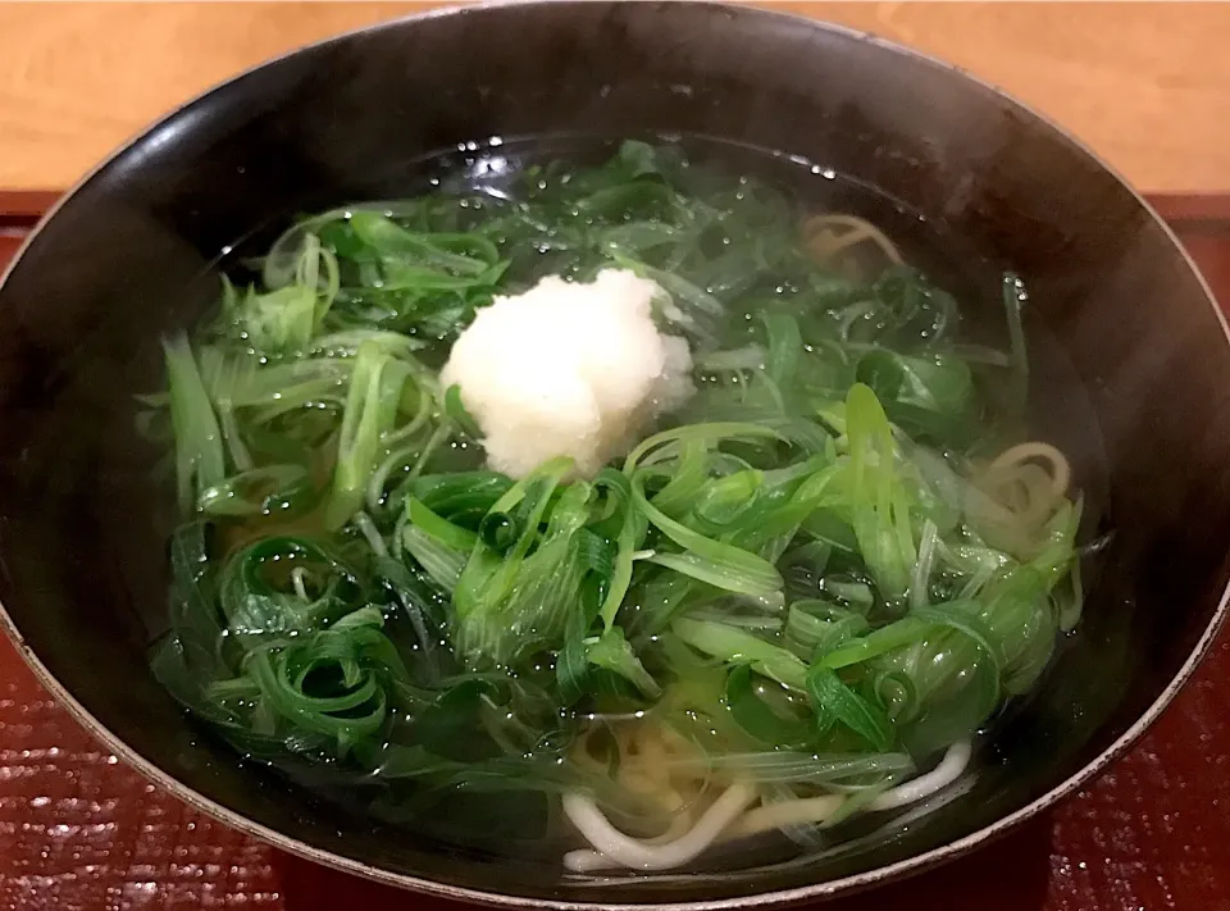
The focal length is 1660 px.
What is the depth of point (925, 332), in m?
0.321
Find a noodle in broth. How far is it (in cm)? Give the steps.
Position in the image: (634, 572)
Edges: (186, 508), (1076, 552)
Apparent span = sqrt((1076 - 186)^2 + (552 - 508)^2) = 891 px
True span ≈ 14.5 cm
Distance = focal length * true span / apparent span = 1660 * 14.5 / 891 = 27.0 cm
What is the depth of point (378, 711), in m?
0.255
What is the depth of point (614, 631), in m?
0.258
